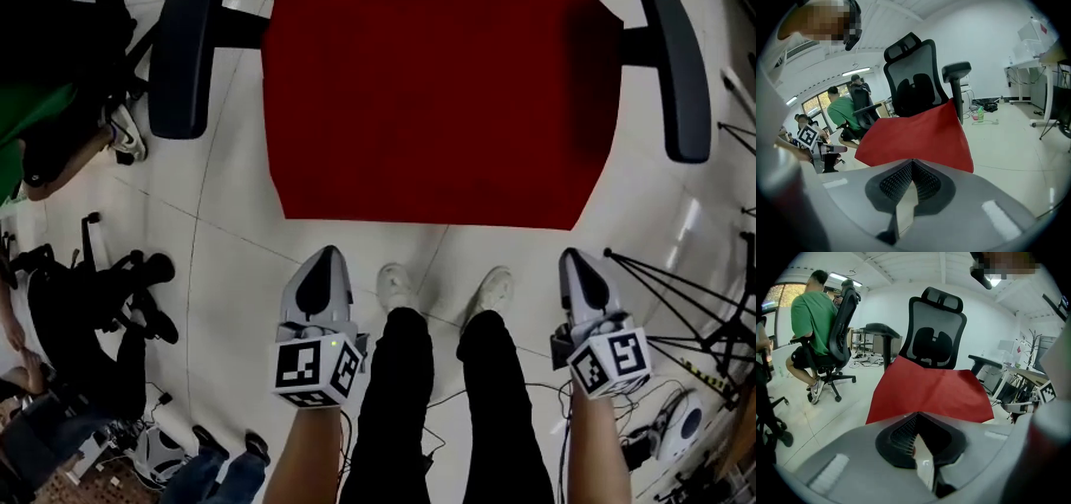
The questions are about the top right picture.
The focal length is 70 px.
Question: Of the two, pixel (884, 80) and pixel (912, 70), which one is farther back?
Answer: pixel (884, 80)

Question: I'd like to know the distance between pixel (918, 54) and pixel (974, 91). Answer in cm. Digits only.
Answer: 163

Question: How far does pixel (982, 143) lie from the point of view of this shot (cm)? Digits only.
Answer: 56

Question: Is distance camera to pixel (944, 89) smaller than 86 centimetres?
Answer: no

